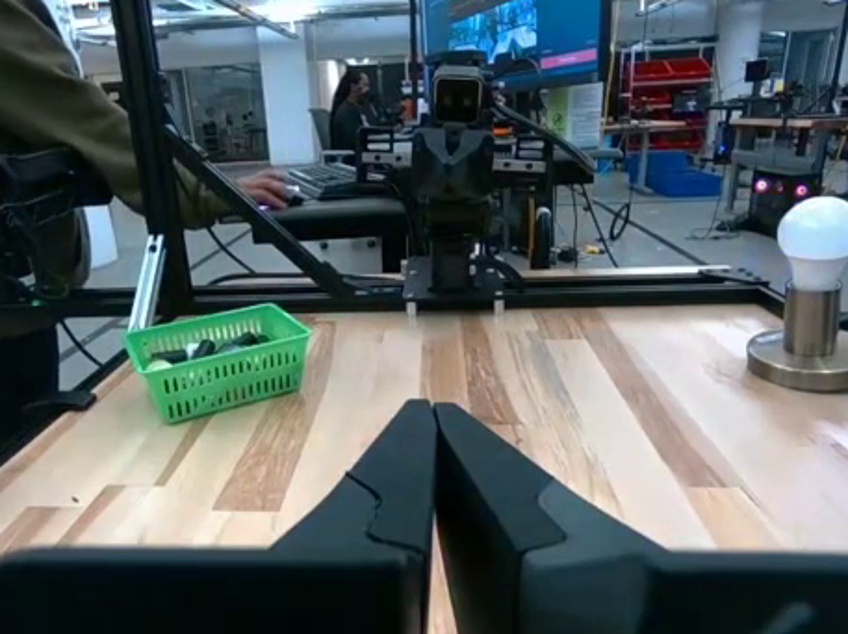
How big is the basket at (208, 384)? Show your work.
Real size ≈ 14.1 cm
Opposite edges: (146, 378), (307, 343)
Size in pixels = √((307 − 146)² + (378 − 343)²) = 165 px
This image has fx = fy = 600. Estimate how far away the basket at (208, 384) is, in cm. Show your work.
Depth = focal length × real size ÷ size in pixels = 600 × 14.1 ÷ 165 = 51.3 cm
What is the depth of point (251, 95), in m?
4.84
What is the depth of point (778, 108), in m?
4.69
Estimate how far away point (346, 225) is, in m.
1.16
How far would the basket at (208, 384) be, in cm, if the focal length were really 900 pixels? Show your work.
Depth = focal length × real size ÷ size in pixels = 900 × 14.1 ÷ 165 = 76.9 cm
